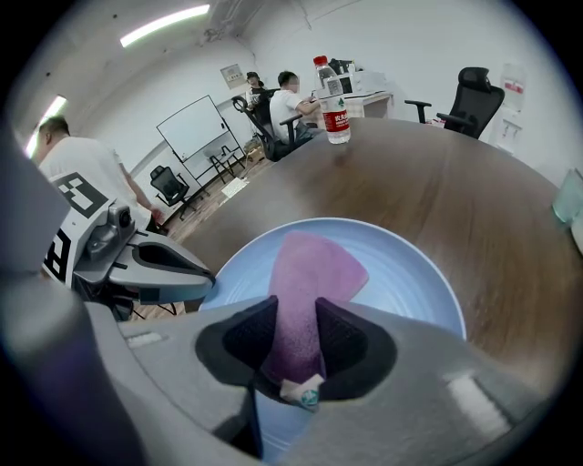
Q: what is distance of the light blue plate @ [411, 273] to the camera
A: 99 mm
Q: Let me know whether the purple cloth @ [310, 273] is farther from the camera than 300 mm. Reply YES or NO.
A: NO
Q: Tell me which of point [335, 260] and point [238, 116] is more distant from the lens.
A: point [238, 116]
